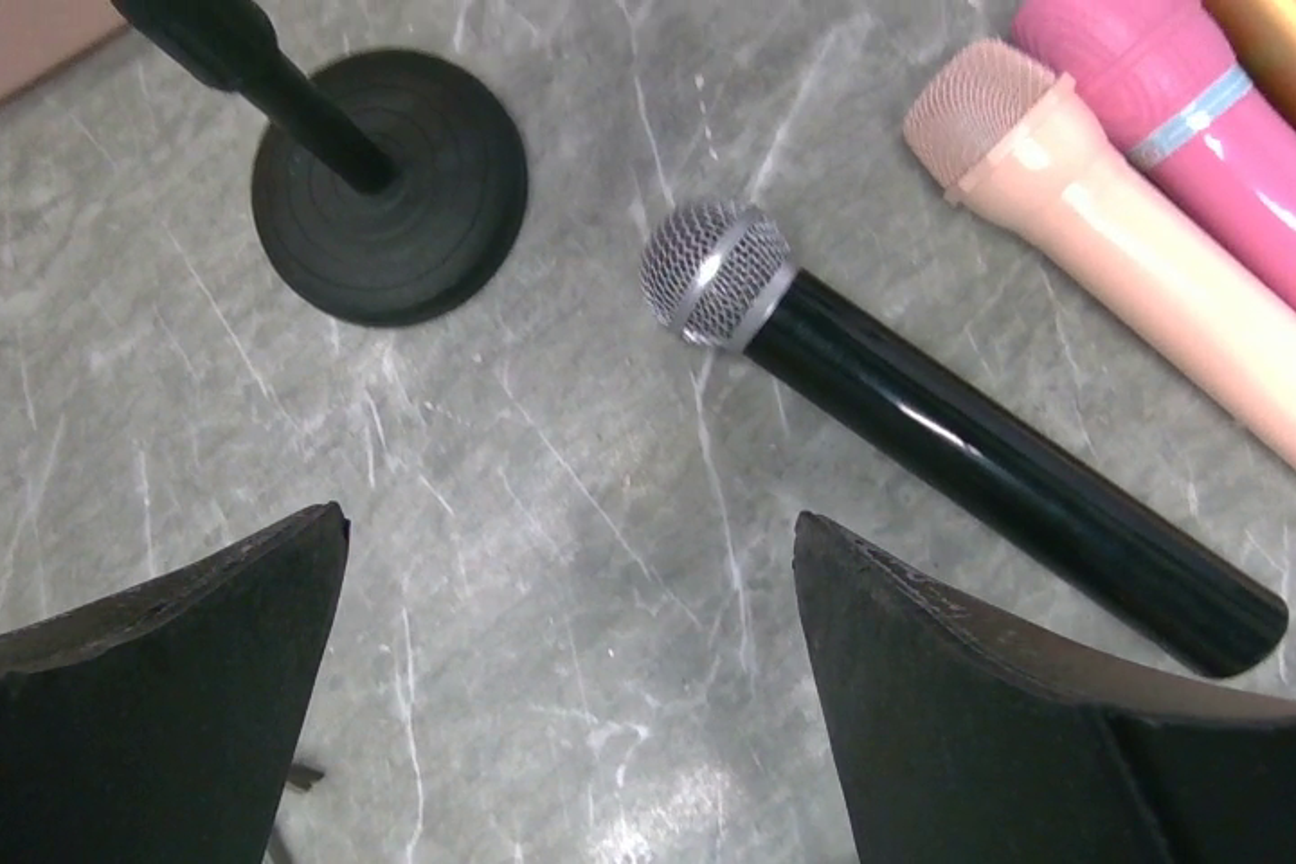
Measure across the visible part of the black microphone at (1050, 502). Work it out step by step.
Actual size: about 23.2 cm
Opposite edges: (658, 230), (1268, 653)
Apparent size = sqrt((1268 - 658)^2 + (653 - 230)^2) = 742 px
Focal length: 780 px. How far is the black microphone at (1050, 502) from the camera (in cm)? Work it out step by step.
Distance from the camera = focal length * actual size / apparent size = 780 * 23.2 / 742 = 24.4 cm
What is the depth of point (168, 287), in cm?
32.3
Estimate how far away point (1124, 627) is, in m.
0.271
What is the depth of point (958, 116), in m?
0.248
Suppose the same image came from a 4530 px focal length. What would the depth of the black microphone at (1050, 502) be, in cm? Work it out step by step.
Distance from the camera = focal length * actual size / apparent size = 4530 * 23.2 / 742 = 141.6 cm
